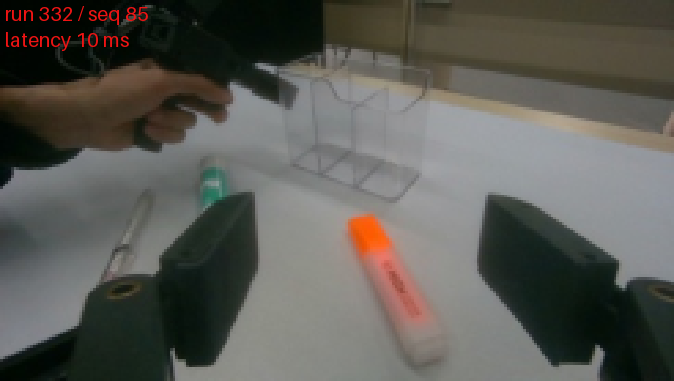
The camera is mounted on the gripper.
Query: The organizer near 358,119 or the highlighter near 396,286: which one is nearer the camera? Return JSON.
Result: {"estimate": "highlighter"}
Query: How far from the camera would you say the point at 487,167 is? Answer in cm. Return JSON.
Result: {"estimate_cm": 35.1}
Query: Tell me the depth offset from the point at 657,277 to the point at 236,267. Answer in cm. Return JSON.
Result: {"estimate_cm": -15.0}
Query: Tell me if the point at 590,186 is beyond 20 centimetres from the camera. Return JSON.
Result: {"estimate": true}
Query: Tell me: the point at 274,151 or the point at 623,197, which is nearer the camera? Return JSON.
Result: {"estimate": "point at 623,197"}
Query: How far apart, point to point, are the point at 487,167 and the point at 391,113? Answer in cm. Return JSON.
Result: {"estimate_cm": 14.7}
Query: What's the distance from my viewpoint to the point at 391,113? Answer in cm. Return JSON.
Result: {"estimate_cm": 26.2}
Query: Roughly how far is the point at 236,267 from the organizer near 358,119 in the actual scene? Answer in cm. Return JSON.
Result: {"estimate_cm": 22.2}
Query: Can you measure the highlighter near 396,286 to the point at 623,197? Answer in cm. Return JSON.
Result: {"estimate_cm": 23.6}
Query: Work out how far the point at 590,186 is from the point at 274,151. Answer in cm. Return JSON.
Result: {"estimate_cm": 32.0}
